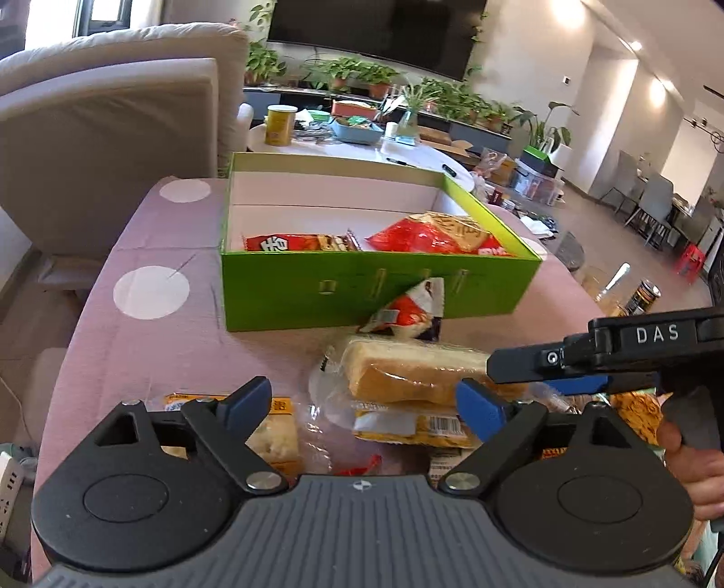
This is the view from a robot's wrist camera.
Point to the white round table, then give the depth in inches.
[362, 151], 38.8 inches
Pixel [78, 236] is how far from the camera, in inches?
Looks like 22.1 inches.
what is distance of the grey sofa at [113, 136] to the camera
Report lengths in inches.
The camera is 14.6 inches from the grey sofa at [113, 136].
What distance is pixel [416, 182] from the camera at, in inches?
That's 16.3 inches.
At which pixel can you see a wrapped bread loaf, and how far away, in inches?
[407, 371], 6.7 inches
What distance is the green box at [317, 290] from the camera at, in inches?
9.0 inches.
